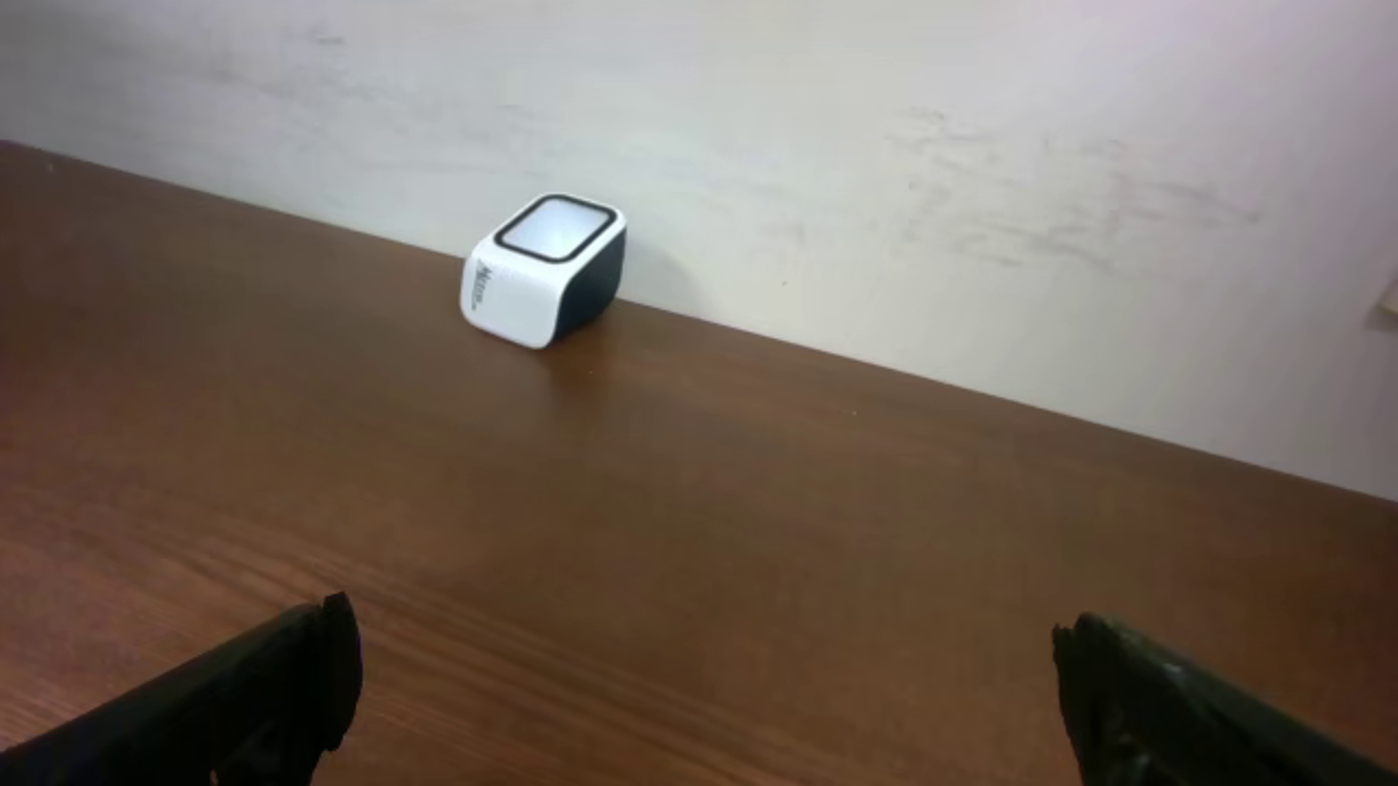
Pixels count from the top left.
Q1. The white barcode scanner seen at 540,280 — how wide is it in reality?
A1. 12.1 cm

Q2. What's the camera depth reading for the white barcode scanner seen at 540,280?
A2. 52.5 cm

